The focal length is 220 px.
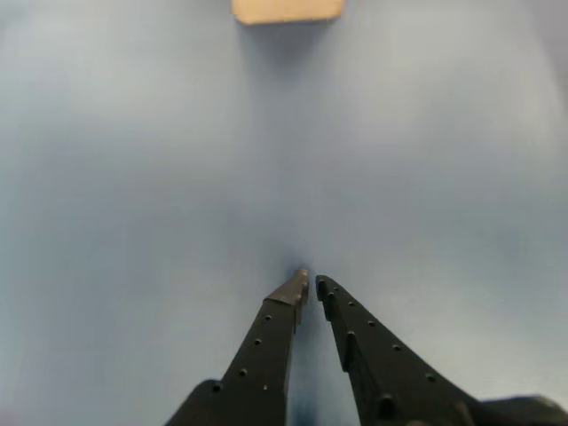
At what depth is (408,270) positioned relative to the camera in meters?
0.13

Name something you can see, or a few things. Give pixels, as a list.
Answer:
- box (287, 10)
